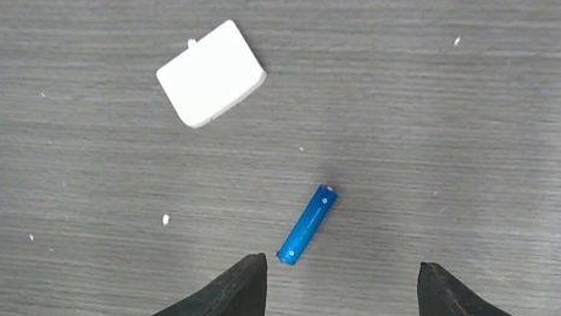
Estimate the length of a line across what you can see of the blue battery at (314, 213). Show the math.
Real size ≈ 4.4 cm
Edges: (283, 263), (331, 186)
Apparent size = √((331 − 283)² + (263 − 186)²) = 91 px
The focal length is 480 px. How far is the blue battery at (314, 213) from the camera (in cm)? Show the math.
Distance = focal length × real size ÷ apparent size = 480 × 4.4 ÷ 91 = 23.2 cm
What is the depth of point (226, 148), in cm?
24.4
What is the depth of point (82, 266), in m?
0.259
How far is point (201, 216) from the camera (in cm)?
24.8
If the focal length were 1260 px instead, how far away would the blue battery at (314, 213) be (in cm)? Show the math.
Distance = focal length × real size ÷ apparent size = 1260 × 4.4 ÷ 91 = 60.9 cm
